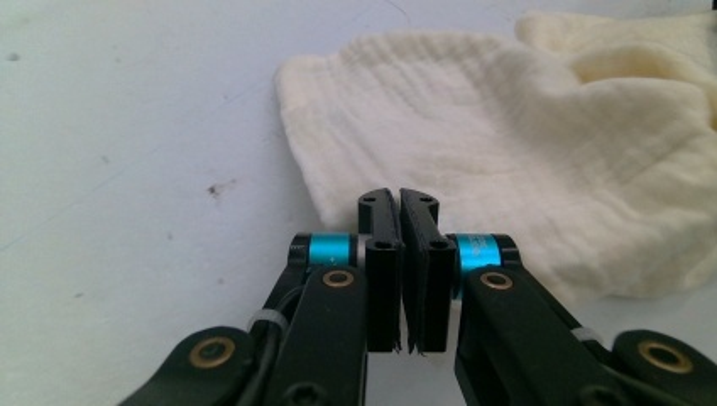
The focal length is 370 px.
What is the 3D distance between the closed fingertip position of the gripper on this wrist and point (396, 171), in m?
0.055

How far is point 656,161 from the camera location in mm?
154

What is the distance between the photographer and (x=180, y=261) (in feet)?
0.498

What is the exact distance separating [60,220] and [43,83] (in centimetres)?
9.4

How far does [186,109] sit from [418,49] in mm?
130

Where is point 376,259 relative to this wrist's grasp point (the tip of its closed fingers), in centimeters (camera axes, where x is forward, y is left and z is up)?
(-3.2, 0.6, -0.5)

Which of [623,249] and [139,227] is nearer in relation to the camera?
[623,249]

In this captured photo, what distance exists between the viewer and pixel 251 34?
226 mm

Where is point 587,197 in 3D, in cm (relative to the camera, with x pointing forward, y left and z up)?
(15.9, -10.0, 0.3)

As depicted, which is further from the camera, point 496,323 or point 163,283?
point 163,283

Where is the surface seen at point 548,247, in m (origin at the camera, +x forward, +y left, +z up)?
(0.139, -0.072, -0.017)

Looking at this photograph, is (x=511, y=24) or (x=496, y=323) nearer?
(x=496, y=323)

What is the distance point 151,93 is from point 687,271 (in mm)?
264

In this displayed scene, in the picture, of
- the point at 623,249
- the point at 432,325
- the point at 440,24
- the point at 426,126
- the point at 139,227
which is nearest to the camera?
the point at 432,325

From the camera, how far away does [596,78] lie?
0.192 meters

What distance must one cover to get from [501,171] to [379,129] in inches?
2.38

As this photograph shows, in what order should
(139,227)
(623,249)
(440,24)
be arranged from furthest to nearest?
(440,24)
(139,227)
(623,249)

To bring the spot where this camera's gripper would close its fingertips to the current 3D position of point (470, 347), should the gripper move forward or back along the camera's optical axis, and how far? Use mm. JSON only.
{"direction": "back", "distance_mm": 42}

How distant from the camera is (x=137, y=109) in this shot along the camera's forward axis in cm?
19.2

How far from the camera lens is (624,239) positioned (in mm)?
136

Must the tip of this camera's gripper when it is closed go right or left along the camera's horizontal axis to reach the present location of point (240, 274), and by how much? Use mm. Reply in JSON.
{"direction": "left", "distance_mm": 58}

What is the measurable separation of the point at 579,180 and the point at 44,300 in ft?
0.749

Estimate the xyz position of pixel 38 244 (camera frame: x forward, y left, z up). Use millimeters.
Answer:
(154, 135, -17)

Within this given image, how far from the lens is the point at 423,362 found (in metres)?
0.136

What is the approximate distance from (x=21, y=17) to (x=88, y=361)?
0.744 ft

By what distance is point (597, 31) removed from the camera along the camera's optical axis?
21.9 centimetres

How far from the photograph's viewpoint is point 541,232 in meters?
0.146
